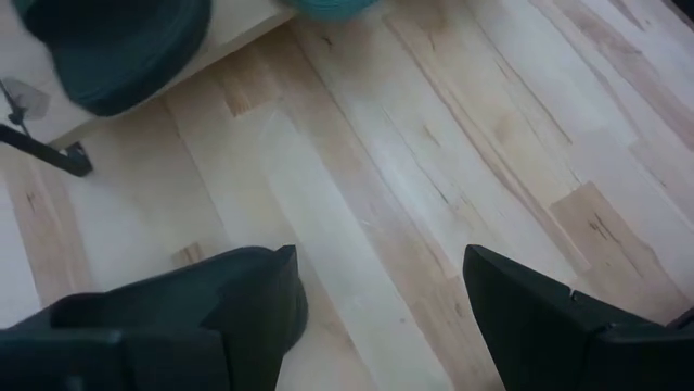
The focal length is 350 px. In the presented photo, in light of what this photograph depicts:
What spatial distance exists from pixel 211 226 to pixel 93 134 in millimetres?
128

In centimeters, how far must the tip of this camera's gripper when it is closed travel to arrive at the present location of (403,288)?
15.2

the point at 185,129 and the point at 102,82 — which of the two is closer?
the point at 102,82

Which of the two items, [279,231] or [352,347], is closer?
[352,347]

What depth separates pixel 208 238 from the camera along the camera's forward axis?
0.259m

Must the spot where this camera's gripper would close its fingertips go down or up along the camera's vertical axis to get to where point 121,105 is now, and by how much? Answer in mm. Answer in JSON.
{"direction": "up", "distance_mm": 68}

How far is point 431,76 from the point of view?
30.0cm

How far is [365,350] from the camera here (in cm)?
23.9

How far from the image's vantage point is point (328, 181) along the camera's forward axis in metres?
0.273

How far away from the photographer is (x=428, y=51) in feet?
1.009

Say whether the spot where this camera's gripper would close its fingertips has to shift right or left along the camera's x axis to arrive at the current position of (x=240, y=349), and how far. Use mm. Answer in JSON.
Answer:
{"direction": "left", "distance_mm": 30}

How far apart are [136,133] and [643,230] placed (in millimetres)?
402

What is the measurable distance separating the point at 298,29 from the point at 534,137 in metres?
0.221

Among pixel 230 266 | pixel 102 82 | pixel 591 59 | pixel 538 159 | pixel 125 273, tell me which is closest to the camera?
pixel 102 82

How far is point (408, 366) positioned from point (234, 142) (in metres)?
0.209

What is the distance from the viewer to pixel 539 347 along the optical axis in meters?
0.071

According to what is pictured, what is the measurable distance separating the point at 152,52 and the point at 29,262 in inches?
7.49

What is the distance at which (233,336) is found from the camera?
6.2cm

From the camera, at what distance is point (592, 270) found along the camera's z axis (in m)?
0.255

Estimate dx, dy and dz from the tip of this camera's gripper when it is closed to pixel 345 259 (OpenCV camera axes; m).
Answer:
(-0.013, 0.026, 0.147)

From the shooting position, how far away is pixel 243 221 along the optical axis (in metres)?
0.263

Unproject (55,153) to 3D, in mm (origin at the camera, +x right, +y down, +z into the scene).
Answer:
(-202, -31, 241)

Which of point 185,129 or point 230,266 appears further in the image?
point 185,129

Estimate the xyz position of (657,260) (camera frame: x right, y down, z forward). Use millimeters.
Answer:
(229, 46, 258)

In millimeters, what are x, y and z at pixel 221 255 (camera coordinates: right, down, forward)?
(-85, 39, 237)

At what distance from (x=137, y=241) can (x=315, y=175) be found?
140mm

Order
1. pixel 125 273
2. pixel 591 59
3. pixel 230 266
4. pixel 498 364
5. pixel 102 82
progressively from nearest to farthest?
pixel 498 364, pixel 102 82, pixel 230 266, pixel 125 273, pixel 591 59
